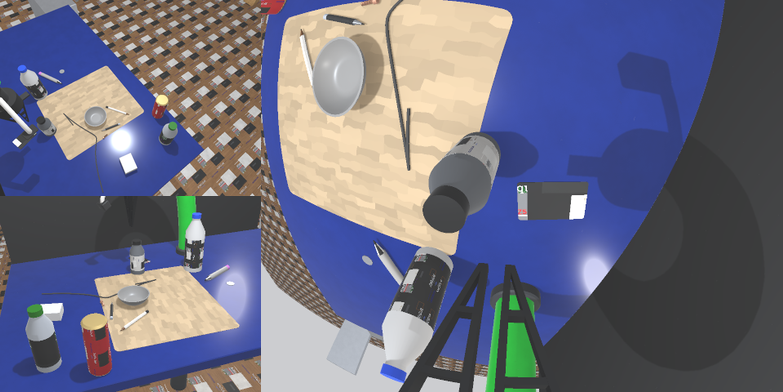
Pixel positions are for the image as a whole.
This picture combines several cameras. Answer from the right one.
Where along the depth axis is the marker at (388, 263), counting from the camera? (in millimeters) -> Estimated at 323 mm.
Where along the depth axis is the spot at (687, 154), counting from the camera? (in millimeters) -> Estimated at 297 mm.
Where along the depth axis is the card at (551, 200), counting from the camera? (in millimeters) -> Estimated at 269 mm.
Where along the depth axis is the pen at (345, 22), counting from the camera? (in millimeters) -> Estimated at 142 mm.
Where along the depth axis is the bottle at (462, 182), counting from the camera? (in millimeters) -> Estimated at 147 mm.
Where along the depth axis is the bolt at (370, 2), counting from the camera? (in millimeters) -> Estimated at 137 mm.
